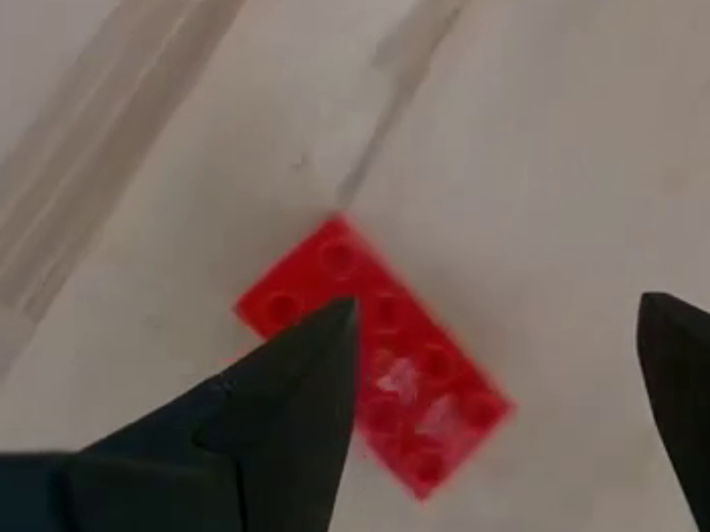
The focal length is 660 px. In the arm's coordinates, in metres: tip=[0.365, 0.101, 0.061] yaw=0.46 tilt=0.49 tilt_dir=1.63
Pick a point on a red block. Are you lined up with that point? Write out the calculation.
Red block: pixel (381, 355)
Spot straight below the gripper: (425, 301)
Error right in the picture ≈ -0.014 m
Error up in the picture ≈ -0.011 m
Picture right, in the arm's axes = (cos(yaw), sin(yaw)) = (cos(0.46), sin(0.46)) = (0.896, 0.444)
Picture up, in the arm's axes = (-sin(yaw), cos(yaw)) = (-0.444, 0.896)
Move = error right · picture right + error up · picture up = -0.014 · (0.896, 0.444) + (-0.011) · (-0.444, 0.896) = (-0.008, -0.016) m
Target = tip + move = (0.365, 0.101) + (-0.008, -0.016) = (0.357, 0.085) m
Length of the move = √((-0.008)² + (-0.016)²) = 0.018 m
Lined up (within 0.02 m)? 0.018 < 0.02, so yes
